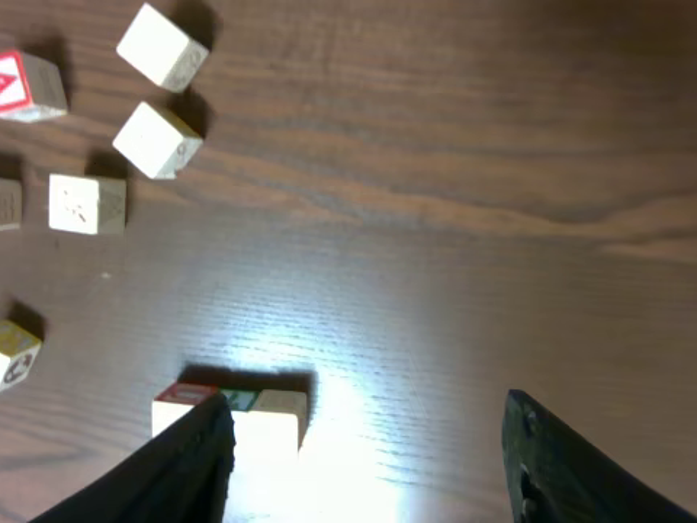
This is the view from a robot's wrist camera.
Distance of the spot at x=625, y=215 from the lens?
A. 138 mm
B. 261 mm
B

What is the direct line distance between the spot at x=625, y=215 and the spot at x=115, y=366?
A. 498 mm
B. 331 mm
B

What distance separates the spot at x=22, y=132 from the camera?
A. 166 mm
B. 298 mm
B

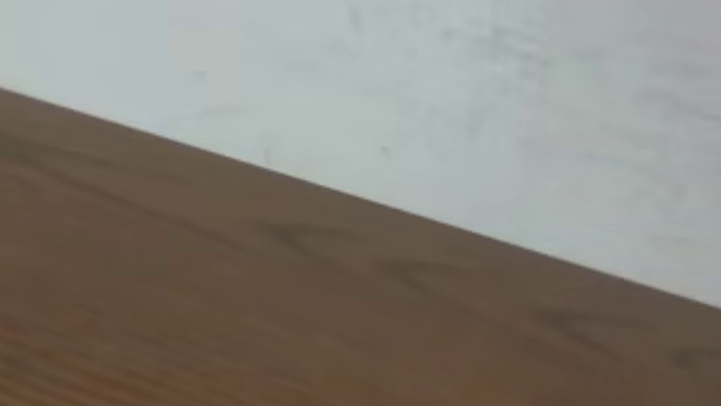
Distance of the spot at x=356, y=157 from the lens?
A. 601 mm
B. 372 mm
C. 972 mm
A

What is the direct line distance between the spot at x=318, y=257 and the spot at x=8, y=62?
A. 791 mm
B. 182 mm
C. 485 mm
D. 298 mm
D

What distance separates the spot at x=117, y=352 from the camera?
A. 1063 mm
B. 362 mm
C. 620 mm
B

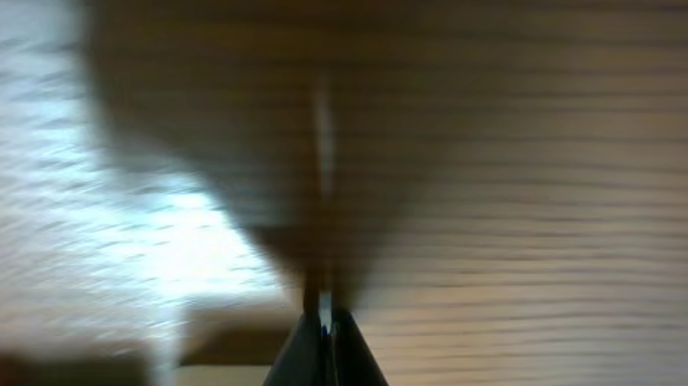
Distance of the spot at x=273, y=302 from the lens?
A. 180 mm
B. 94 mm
B

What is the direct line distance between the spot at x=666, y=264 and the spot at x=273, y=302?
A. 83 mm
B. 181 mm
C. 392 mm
A

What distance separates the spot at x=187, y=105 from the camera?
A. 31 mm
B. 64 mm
B

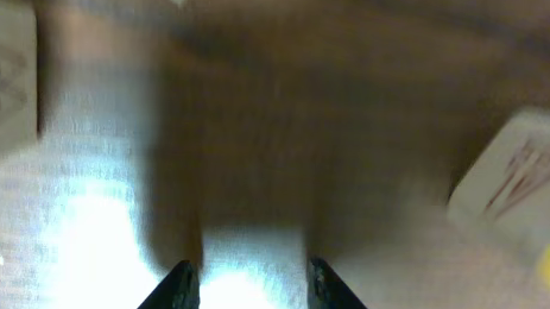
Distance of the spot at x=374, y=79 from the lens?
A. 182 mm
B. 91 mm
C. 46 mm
B

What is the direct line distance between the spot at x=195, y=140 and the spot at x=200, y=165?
6 mm.

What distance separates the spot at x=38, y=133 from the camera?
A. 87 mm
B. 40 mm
A

